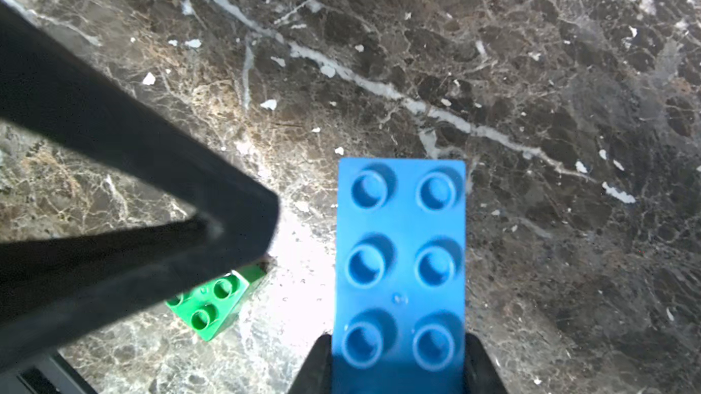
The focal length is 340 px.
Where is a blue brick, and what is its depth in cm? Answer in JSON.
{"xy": [400, 331], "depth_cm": 7.8}
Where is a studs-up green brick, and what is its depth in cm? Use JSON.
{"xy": [206, 305], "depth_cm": 15.8}
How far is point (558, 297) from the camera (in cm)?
17.3
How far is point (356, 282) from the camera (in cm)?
7.7
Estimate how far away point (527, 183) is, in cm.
17.8
